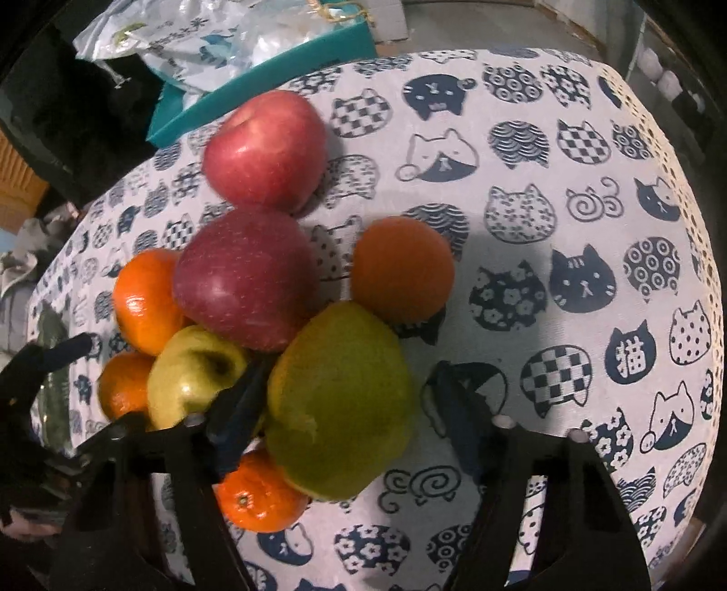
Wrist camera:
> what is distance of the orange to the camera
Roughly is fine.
Roughly 4 inches.
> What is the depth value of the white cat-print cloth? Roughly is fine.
Somewhere near 4 inches.
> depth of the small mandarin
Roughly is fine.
4 inches, roughly.
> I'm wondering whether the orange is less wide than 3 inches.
Yes
